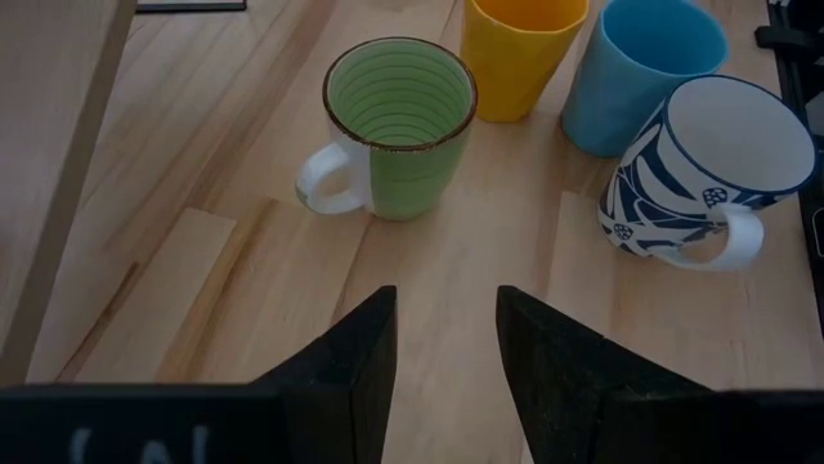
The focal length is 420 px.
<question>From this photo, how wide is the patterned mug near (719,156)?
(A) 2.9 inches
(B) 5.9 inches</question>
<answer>A</answer>
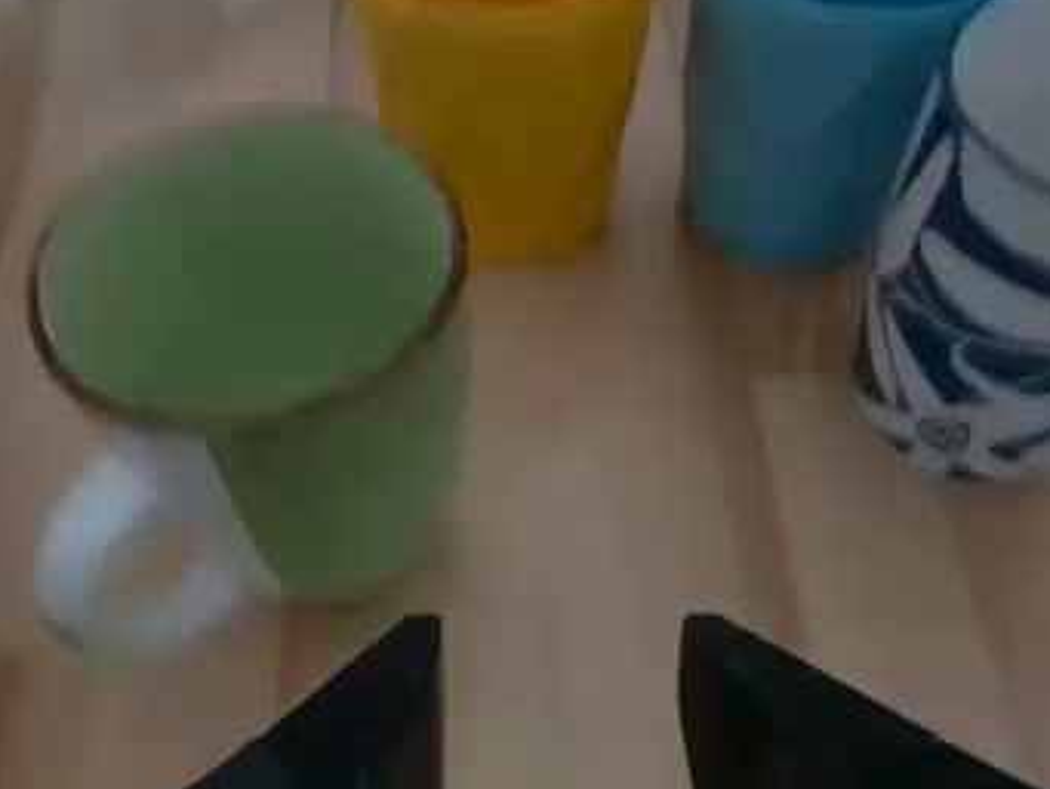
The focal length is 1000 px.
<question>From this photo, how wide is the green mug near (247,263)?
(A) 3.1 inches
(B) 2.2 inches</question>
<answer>A</answer>
